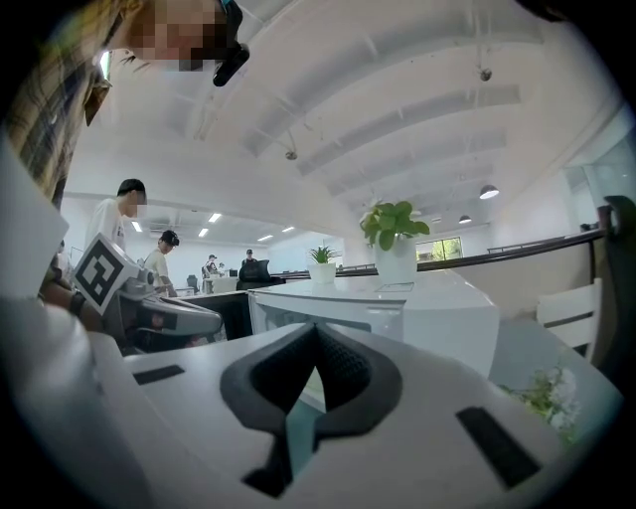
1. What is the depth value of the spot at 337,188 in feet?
The photo places the spot at 337,188 at a depth of 14.2 ft.
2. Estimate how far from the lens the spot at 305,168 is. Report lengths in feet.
The spot at 305,168 lies at roughly 11.6 ft from the camera.
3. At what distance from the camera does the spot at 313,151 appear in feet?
The distance between the camera and the spot at 313,151 comes out to 9.8 ft.
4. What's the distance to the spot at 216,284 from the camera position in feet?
The spot at 216,284 is at a depth of 4.5 ft.
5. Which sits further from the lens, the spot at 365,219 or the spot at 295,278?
When the spot at 295,278 and the spot at 365,219 are compared by camera distance, the farther is the spot at 295,278.
